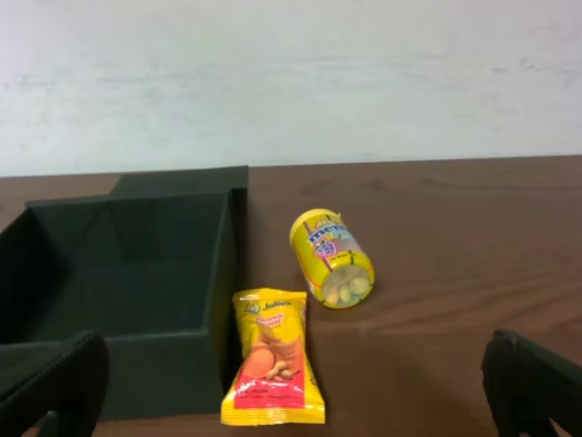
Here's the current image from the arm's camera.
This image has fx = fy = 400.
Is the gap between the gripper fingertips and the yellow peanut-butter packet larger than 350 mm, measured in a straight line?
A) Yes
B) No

B) No

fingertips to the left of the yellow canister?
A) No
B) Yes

B) Yes

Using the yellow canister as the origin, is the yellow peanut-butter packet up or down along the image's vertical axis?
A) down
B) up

A) down

